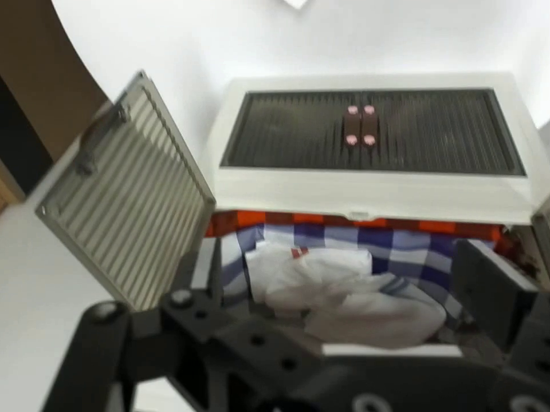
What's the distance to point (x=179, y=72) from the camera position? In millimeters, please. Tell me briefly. The estimated depth of point (x=179, y=72) from the camera is 819 millimeters.
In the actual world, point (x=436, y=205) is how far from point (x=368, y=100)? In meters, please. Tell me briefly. The estimated distance from point (x=368, y=100) to point (x=436, y=205) is 0.250 meters.
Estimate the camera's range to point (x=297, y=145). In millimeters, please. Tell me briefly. Point (x=297, y=145) has a depth from the camera of 635 millimeters.
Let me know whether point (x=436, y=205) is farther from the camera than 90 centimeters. No
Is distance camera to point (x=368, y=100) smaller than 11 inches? No
